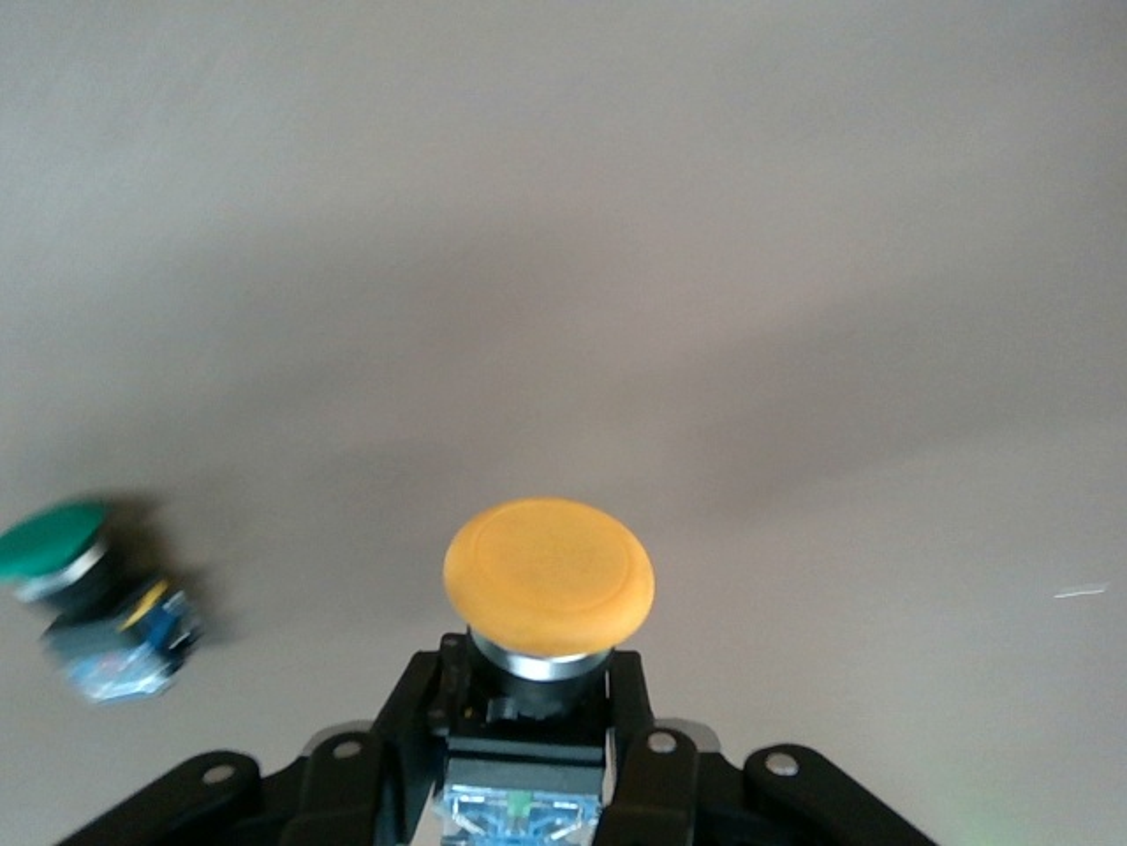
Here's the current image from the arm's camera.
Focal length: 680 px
The photo shows the green button @ (44, 545), relative to the yellow-capped button @ (546, 573), on the left.
Distance to the camera of the green button @ (44, 545), compared with the yellow-capped button @ (546, 573): farther.
